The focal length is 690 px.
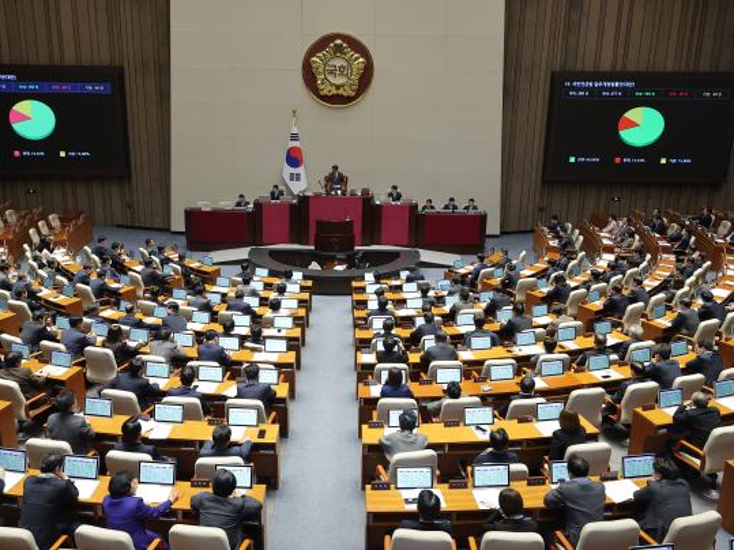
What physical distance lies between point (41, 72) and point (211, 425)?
17.3 metres

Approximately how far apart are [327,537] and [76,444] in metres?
2.83

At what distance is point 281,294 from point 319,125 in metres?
9.46

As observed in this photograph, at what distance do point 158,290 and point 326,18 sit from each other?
435 inches

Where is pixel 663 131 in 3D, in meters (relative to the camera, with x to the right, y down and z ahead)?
(9.27, -4.49, 21.78)

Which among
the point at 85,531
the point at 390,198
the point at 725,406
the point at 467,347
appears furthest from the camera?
the point at 390,198

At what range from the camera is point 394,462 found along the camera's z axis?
6.60m

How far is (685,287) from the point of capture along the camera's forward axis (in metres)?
12.9

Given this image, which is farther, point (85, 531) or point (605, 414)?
point (605, 414)

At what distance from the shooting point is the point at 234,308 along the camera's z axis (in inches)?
479

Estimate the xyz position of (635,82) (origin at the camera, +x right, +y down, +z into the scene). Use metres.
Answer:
(8.26, -5.94, 21.43)

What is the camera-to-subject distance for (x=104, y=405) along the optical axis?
7.74 m

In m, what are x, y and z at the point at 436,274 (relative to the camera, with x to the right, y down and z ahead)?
(1.85, -0.02, 18.44)

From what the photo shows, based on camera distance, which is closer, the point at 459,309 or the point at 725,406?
the point at 725,406

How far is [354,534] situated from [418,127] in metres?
16.5

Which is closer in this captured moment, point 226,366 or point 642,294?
point 226,366

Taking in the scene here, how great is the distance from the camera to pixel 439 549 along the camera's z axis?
5.28 metres

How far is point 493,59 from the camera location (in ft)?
69.6

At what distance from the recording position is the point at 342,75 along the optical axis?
21.1 meters

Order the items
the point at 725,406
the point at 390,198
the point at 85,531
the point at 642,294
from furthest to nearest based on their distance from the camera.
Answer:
the point at 390,198, the point at 642,294, the point at 725,406, the point at 85,531

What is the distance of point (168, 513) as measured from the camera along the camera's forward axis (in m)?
6.14

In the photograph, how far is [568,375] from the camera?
941 centimetres

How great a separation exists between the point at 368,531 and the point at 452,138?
17081mm
